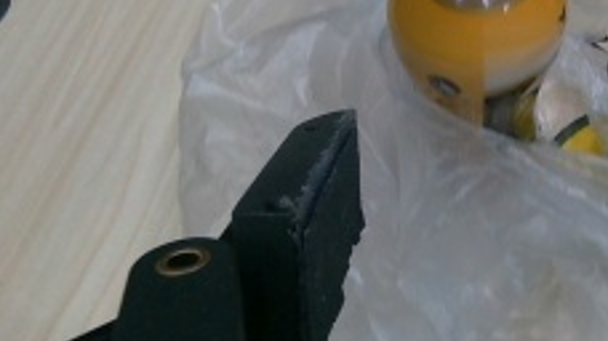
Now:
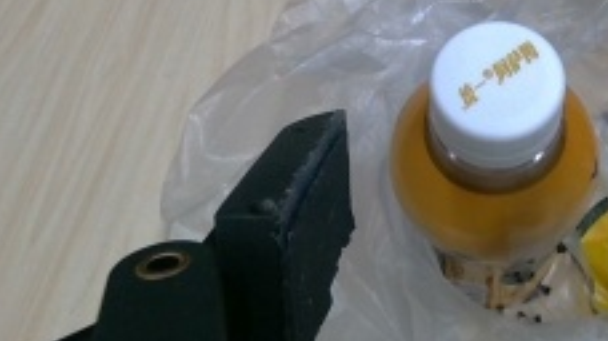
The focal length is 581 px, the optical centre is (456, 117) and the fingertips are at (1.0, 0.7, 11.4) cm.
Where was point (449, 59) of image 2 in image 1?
out of view
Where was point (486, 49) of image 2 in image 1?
out of view
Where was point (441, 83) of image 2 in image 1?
out of view
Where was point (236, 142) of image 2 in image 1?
[250, 28]
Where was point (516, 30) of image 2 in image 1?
out of view
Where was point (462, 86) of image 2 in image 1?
out of view
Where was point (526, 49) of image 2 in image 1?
out of view
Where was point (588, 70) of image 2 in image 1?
[574, 2]
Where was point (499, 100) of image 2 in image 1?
out of view
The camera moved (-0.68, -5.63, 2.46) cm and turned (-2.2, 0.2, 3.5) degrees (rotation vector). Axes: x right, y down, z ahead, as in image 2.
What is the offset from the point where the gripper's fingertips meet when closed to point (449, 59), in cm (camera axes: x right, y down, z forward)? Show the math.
In image 1: out of view, so can't triangulate
Estimated depth: about 12.7 cm
Right of the camera = (x - centre x) * depth / focal length = (449 - 456) * 12.7 / 581 = -0.2 cm
Down from the camera = (y - centre y) * depth / focal length = (59 - 117) * 12.7 / 581 = -1.3 cm
From the fingertips = (right, down, depth) - fingertips = (-0.2, -1.3, 12.7) - (1.0, 0.7, 11.4) = (-1.2, -2.0, 1.3) cm
Would the fingertips close on that exact spot? no
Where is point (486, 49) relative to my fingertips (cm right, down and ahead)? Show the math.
In image 1: out of view, so can't triangulate
Estimated depth: about 12.7 cm
Right of the camera = (x - centre x) * depth / focal length = (486 - 456) * 12.7 / 581 = 0.7 cm
Down from the camera = (y - centre y) * depth / focal length = (49 - 117) * 12.7 / 581 = -1.5 cm
From the fingertips = (right, down, depth) - fingertips = (0.7, -1.5, 12.7) - (1.0, 0.7, 11.4) = (-0.3, -2.2, 1.3) cm
Would the fingertips close on that exact spot? no
